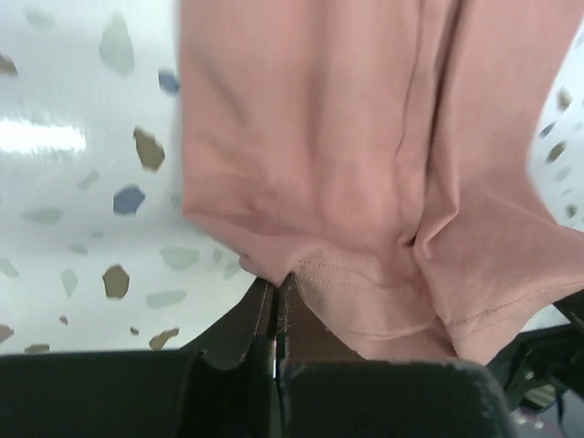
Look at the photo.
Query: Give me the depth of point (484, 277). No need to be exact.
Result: The camera is 18 cm from point (484, 277).
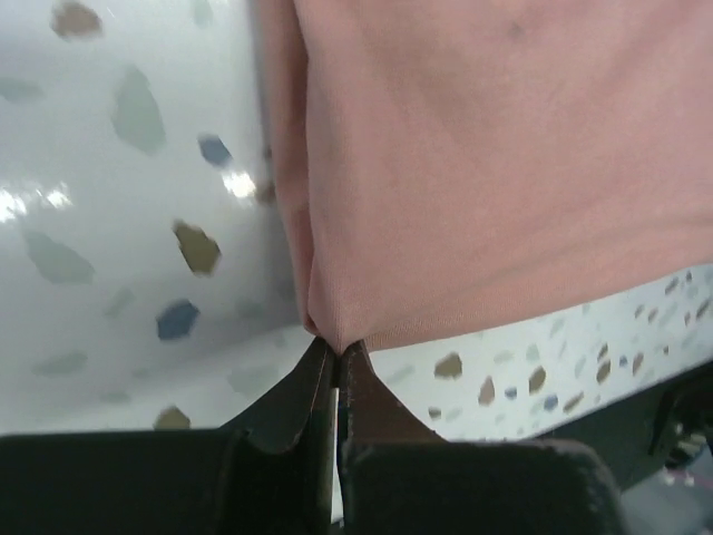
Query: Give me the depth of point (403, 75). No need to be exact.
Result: The camera is 13 cm from point (403, 75).
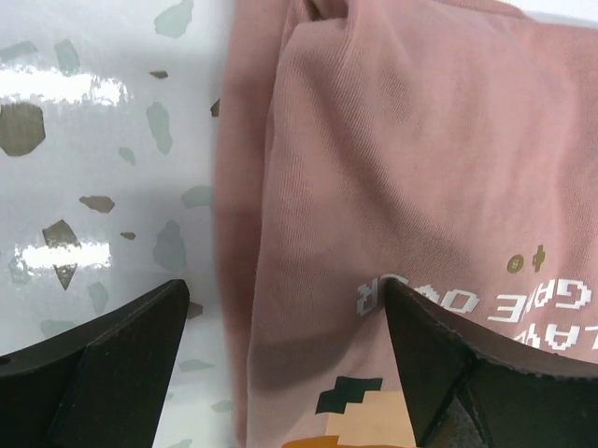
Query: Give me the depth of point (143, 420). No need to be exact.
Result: The camera is 11 cm from point (143, 420).
